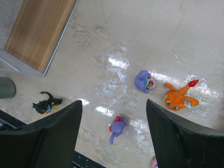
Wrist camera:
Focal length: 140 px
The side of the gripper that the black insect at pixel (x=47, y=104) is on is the left.
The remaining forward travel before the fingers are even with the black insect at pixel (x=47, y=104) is 11.5 centimeters.
